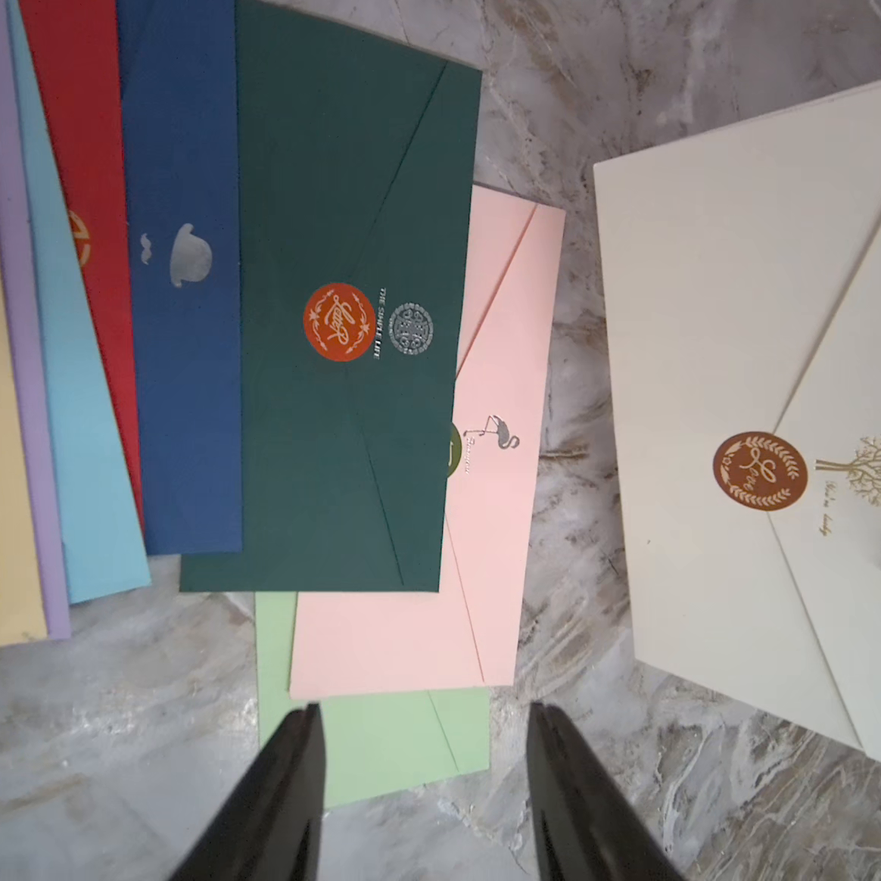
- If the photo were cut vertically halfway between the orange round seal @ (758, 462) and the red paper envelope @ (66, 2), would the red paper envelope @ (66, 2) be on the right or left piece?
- Left
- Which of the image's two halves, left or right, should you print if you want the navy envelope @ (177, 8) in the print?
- Left
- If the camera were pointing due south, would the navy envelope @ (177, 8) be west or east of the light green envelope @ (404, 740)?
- East
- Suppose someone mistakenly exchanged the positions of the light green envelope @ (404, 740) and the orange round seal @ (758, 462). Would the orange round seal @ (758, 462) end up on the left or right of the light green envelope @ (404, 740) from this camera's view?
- Left
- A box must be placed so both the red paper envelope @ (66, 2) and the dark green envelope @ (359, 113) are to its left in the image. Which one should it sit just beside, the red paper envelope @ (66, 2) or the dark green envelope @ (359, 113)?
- The dark green envelope
